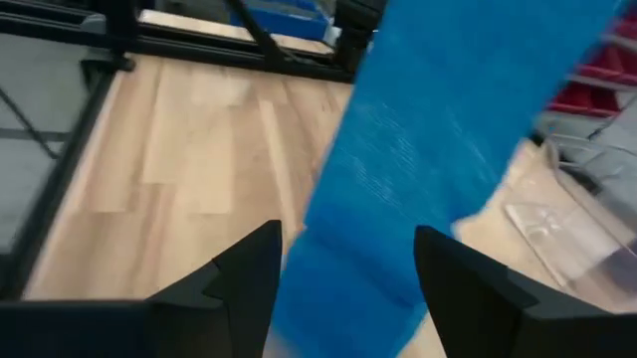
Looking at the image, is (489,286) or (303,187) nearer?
(489,286)

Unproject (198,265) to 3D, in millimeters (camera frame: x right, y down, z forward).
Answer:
(-98, 68, 257)

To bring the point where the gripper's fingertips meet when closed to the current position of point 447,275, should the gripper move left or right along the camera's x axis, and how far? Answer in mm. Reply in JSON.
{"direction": "right", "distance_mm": 22}

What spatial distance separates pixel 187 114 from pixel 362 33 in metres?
0.324

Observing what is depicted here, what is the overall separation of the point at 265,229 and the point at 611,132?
416.1 centimetres

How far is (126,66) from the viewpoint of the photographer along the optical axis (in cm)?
42.8

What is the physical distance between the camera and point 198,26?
576 mm

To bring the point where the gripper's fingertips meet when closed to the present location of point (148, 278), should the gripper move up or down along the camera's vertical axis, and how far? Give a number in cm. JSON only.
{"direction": "down", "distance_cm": 5.5}

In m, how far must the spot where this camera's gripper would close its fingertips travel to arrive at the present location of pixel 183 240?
0.206

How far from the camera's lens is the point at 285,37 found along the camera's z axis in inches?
26.19

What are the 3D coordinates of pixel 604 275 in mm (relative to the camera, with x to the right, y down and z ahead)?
(345, 116, 388)

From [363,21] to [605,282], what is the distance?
485mm

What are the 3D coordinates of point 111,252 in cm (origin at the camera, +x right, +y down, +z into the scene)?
(-16.0, 5.5, 24.5)

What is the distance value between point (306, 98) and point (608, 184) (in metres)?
0.524

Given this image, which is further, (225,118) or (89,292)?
(225,118)

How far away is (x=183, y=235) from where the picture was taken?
0.897 feet

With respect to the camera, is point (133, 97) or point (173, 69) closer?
point (133, 97)

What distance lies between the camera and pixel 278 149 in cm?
39.3

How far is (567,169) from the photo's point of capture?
1.870 feet

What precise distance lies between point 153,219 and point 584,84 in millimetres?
3537

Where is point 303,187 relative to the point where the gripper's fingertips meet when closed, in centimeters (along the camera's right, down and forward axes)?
(-3.0, -1.1, 24.7)

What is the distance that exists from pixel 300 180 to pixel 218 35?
1.103 feet

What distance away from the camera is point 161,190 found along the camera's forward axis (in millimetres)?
301

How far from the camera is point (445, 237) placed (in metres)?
0.094

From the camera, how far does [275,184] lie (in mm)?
349

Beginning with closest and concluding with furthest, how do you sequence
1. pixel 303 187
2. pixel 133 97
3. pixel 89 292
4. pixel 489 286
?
pixel 489 286
pixel 89 292
pixel 303 187
pixel 133 97

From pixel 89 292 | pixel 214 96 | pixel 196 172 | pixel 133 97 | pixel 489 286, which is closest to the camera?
pixel 489 286
